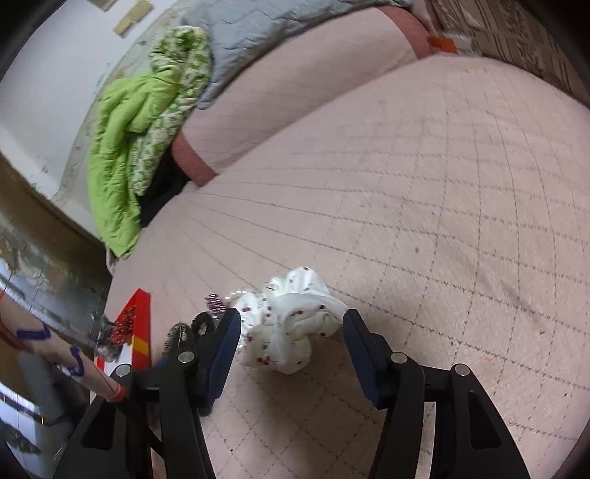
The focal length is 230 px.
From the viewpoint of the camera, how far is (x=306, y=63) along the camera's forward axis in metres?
0.38

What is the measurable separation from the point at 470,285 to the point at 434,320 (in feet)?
0.12

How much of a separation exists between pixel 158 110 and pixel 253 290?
0.59 m

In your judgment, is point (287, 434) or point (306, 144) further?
point (306, 144)

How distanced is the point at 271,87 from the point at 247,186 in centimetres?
27.3

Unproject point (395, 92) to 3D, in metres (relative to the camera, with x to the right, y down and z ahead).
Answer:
(0.182, -0.284, 0.289)

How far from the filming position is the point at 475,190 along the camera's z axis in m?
0.14

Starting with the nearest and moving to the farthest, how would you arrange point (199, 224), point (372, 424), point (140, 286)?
point (372, 424)
point (199, 224)
point (140, 286)

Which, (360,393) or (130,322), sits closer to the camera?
(360,393)

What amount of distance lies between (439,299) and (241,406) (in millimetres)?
176

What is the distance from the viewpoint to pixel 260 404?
0.15 m

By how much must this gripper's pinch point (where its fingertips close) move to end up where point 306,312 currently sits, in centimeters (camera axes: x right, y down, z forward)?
(0.8, 0.0, 0.8)

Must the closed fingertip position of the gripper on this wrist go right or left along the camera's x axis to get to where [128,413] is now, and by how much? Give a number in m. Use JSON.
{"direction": "left", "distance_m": 0.056}

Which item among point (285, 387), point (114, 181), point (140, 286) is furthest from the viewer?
point (114, 181)

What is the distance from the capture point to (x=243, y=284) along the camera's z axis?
24.6 centimetres

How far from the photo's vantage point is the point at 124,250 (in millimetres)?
635

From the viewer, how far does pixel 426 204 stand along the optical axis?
0.545 feet

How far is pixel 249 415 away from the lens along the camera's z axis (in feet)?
0.49

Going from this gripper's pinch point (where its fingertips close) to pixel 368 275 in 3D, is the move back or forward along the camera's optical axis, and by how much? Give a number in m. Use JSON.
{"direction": "forward", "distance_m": 0.039}

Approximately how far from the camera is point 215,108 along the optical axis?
0.46 m

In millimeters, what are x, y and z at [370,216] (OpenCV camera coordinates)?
(73, -35, 196)

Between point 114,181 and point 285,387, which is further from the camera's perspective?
point 114,181

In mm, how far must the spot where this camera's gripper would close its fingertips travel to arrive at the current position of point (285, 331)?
14

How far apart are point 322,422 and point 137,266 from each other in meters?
0.63

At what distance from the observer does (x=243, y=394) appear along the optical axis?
0.17 metres

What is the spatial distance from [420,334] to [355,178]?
0.18 meters

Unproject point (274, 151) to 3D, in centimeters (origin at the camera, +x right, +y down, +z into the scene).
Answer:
(-3.3, -19.9, 40.6)
